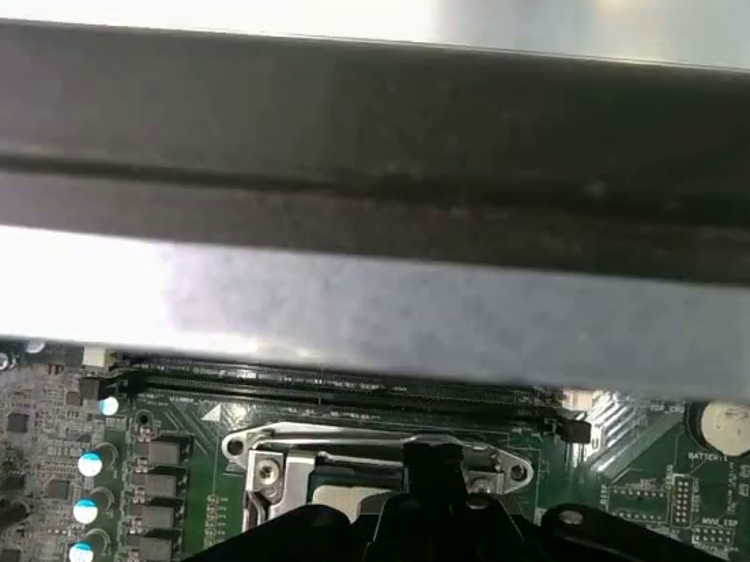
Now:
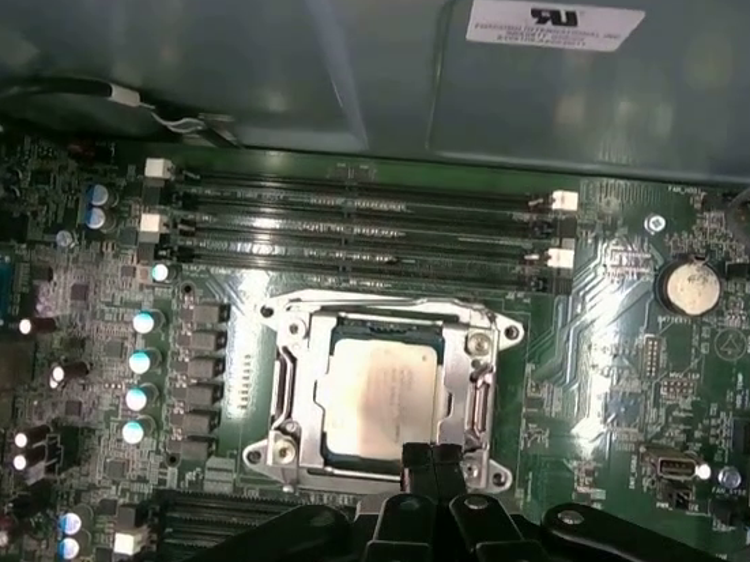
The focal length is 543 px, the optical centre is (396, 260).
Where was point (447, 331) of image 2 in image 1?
hidden
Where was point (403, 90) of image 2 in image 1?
[386, 250]
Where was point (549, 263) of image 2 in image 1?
[564, 403]
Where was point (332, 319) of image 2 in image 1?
[310, 460]
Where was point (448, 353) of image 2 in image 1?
hidden
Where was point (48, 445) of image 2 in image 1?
out of view
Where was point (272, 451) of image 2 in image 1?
out of view
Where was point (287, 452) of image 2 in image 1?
out of view
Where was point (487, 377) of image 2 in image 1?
hidden
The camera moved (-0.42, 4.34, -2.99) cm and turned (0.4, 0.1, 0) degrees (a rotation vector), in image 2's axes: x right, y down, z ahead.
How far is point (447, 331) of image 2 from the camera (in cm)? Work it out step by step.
Match in image 1: hidden, so can't triangulate
Depth by eye: about 20.0 cm
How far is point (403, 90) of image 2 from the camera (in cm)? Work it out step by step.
Match in image 1: (386, 250)
Lens distortion: small
Without the rotation = (386, 250) rotated by (-0.4, -0.1, 0) degrees = (385, 254)
Parallax in y = 254 - 90 = 164 px
Pixels from centre = 254 - 260 = -6 px
Depth = (focal length * move down - pixels from centre * move ahead) / parallax = (543 * 4.34 - (-6) * (-2.99)) / 164 = (2356.62 - 17.94) / 164 = 2338.68 / 164 = 14.3 cm
